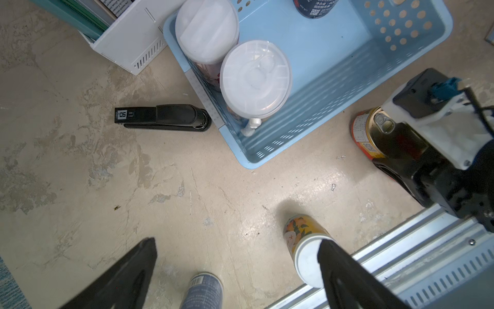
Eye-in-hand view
alignment move for the black stapler near <162, 118>? No need to be exact. Write numbers in words.
Left by eleven centimetres / up by one centimetre
Please tell me the depth of the black stapler near <162, 118> as seen from the camera. No need to be exact. Write numbers in words.
Twenty-five centimetres
